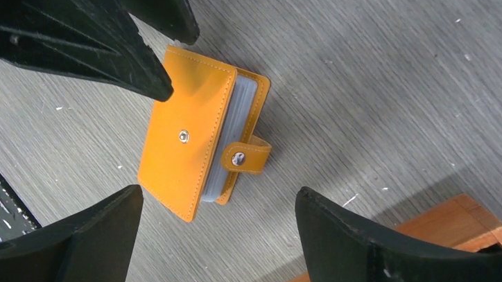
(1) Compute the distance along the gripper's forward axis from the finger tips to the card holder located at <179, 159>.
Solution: 4.5 centimetres.
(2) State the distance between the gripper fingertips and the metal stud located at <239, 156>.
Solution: 5.1 centimetres.
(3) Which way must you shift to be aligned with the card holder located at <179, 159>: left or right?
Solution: Left.
